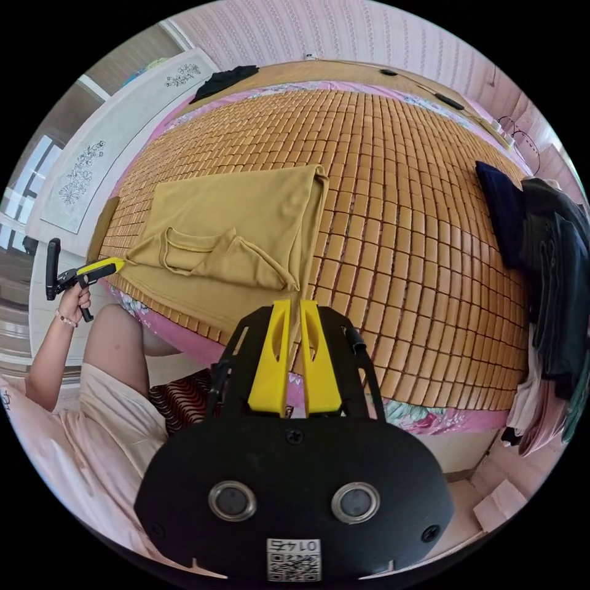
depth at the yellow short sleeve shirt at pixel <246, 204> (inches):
10
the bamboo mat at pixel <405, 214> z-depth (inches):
8
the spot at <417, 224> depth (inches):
8
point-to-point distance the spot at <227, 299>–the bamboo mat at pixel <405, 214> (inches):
12
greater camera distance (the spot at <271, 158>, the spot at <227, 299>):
spot at <271, 158>
